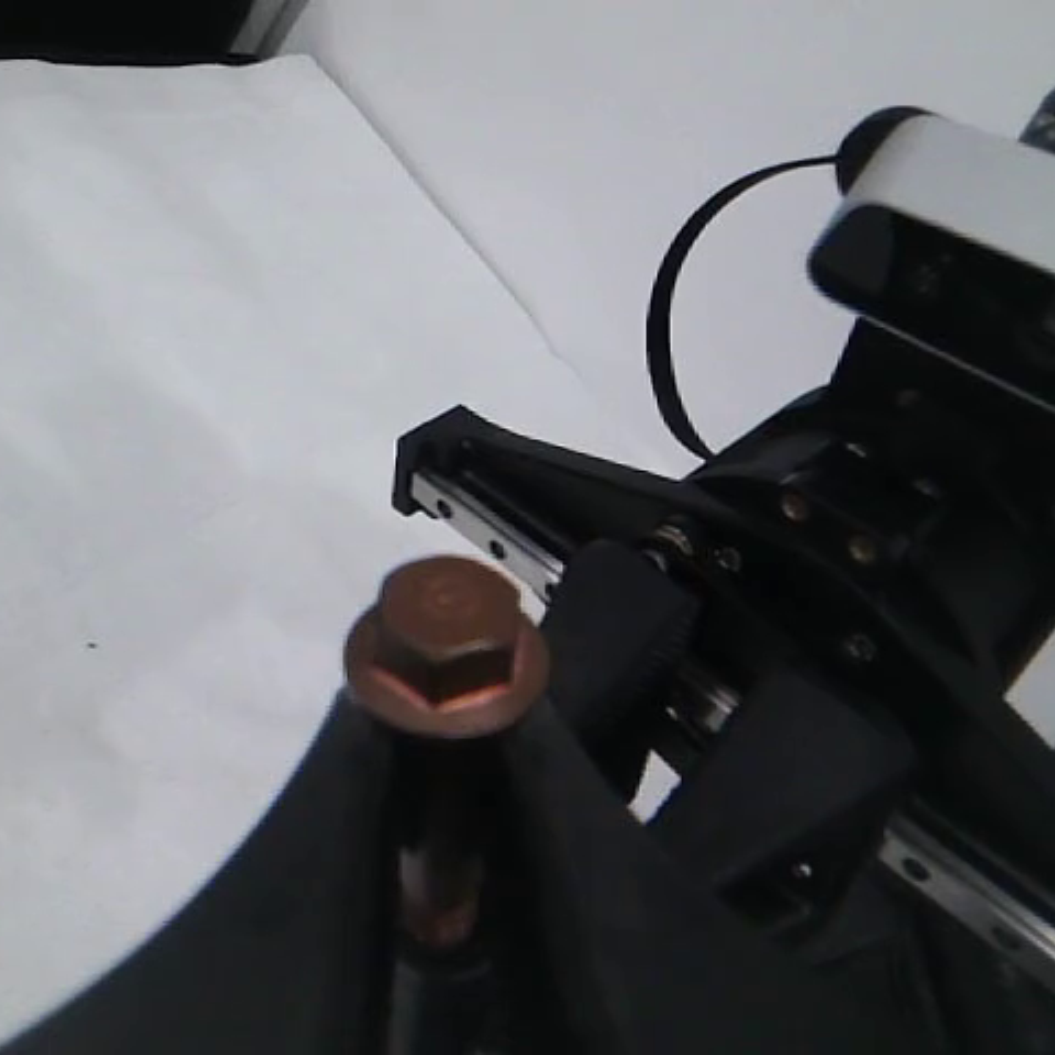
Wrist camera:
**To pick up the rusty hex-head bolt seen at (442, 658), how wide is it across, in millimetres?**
17 mm

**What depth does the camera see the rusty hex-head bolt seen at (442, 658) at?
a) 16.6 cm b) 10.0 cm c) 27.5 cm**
b

